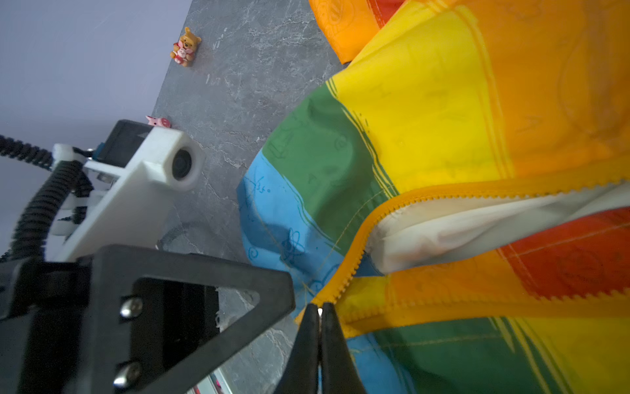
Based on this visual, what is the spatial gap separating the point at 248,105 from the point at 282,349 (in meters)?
0.225

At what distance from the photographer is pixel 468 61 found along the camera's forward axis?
9.0cm

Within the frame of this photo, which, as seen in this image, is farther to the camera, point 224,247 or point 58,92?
point 58,92

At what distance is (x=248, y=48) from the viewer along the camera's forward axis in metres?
0.266

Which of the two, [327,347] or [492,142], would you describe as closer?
[327,347]

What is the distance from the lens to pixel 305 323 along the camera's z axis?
3.09 inches

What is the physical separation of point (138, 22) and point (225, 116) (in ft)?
0.948

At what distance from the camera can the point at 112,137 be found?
0.135m

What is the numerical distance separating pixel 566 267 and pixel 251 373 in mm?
218

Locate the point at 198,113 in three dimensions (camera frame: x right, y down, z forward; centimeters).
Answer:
(-16.8, -10.2, 31.1)

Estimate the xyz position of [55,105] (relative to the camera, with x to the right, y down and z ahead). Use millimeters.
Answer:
(-416, -126, 351)

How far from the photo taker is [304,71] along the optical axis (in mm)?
208

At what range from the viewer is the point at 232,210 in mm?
236

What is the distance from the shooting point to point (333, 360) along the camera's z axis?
0.063 meters

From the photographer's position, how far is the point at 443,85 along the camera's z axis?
3.79 inches

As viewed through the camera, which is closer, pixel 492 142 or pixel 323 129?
pixel 492 142

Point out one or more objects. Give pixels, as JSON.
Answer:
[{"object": "orange-yellow zipper", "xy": [354, 263]}]

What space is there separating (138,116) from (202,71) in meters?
0.199
